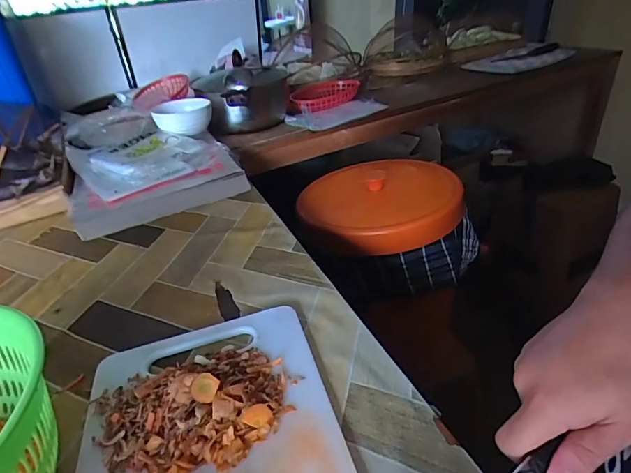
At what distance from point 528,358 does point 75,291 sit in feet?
1.67

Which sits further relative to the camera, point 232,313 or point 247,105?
point 247,105

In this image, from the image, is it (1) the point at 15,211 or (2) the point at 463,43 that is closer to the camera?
(1) the point at 15,211

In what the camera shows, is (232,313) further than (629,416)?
Yes

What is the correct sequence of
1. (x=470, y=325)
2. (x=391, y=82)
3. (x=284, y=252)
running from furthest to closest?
(x=470, y=325) → (x=391, y=82) → (x=284, y=252)

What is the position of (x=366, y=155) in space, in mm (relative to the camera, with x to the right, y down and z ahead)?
(153, -240, 1218)

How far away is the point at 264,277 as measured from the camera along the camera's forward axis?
1.654 ft

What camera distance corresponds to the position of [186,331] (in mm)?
434

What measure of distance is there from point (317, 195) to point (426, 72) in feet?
2.25

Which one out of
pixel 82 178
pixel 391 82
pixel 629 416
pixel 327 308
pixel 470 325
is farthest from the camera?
pixel 470 325

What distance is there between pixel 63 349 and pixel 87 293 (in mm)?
96

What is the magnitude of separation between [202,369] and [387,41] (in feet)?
4.30

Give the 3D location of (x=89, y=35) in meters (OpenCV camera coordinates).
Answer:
(-0.607, -0.541, 1.098)

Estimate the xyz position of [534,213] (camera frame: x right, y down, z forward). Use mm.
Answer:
(746, -80, 1391)

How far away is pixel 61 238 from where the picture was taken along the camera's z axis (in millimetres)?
631

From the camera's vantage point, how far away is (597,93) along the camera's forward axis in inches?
53.85

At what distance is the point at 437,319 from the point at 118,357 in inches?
49.46

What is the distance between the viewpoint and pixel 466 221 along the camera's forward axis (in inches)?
30.83

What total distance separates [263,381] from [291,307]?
0.10m

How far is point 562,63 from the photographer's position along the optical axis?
1296 millimetres

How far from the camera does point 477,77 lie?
4.095 ft

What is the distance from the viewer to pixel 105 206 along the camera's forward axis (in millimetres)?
653

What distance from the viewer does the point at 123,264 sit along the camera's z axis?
569mm
